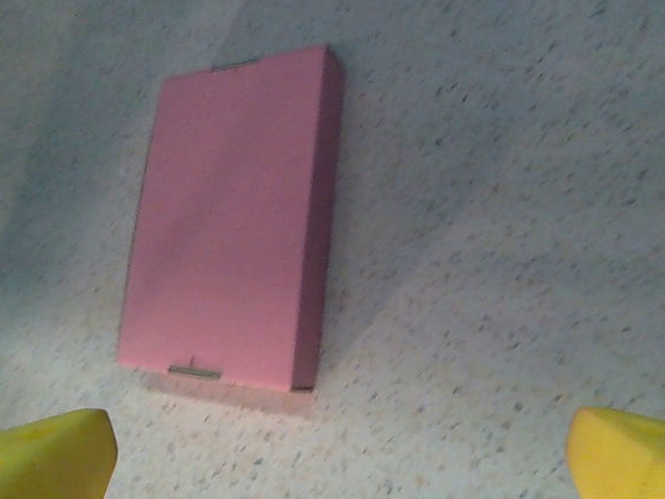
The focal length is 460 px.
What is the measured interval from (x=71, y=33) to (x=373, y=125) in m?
0.346

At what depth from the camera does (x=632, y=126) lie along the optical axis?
0.712 ft

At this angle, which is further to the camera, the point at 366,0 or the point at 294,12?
the point at 294,12

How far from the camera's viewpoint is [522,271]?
0.224m

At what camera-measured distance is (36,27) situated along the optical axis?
468 mm

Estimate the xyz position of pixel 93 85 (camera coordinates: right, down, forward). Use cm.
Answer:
(-21.2, -14.6, 40.6)

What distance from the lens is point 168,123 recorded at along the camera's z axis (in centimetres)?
30.9

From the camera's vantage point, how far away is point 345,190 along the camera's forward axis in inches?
10.84

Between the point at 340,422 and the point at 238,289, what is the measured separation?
0.093 m

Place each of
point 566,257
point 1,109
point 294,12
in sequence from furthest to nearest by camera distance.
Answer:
point 1,109
point 294,12
point 566,257

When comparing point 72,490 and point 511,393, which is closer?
point 72,490

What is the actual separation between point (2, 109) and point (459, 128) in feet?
1.521

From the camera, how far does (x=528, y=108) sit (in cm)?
24.0

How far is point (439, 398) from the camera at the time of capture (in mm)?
227

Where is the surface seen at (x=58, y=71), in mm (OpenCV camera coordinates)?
(-261, -169, 434)

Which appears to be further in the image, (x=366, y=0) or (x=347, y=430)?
(x=366, y=0)

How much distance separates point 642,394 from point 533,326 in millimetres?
51

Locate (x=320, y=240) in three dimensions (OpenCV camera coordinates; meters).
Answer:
(-0.007, -0.005, 0.261)

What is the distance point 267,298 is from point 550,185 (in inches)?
6.17

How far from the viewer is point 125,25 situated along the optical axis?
0.405 m

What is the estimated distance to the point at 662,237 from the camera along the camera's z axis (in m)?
0.202

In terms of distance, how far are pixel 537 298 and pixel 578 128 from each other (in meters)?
0.088

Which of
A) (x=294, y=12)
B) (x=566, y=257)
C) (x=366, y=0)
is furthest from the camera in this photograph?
(x=294, y=12)
